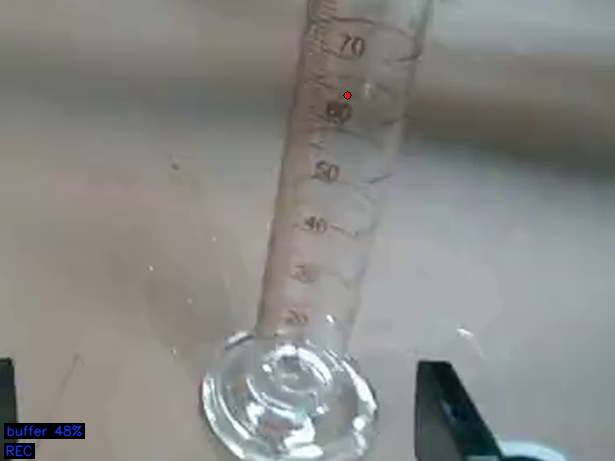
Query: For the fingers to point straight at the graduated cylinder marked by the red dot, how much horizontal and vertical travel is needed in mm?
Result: right by 30; up by 62
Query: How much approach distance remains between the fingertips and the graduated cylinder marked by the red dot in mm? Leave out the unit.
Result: 19
